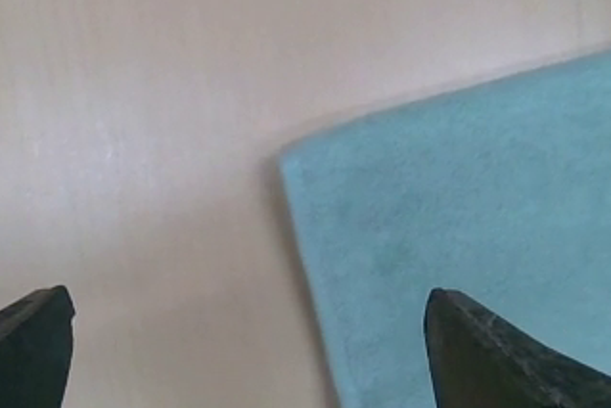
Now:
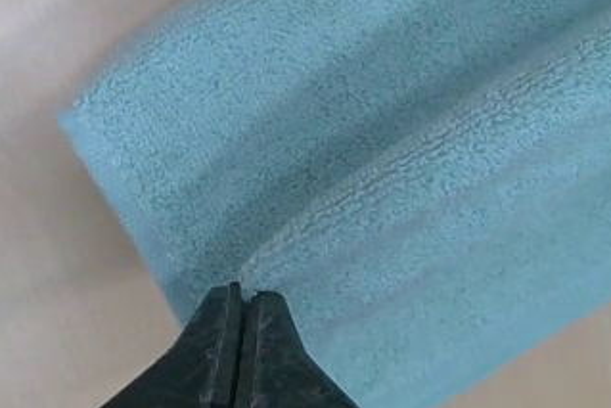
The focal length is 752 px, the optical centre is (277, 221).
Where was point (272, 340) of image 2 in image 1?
on the gripper
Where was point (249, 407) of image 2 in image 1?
on the gripper
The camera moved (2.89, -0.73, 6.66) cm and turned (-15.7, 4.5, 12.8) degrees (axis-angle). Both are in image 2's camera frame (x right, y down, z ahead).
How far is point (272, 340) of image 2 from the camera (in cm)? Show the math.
In image 1: it moves with the camera, so can't triangulate
Estimated depth ≈ 11.0 cm
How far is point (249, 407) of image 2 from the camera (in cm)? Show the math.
In image 1: it moves with the camera, so can't triangulate
Estimated depth ≈ 8.6 cm
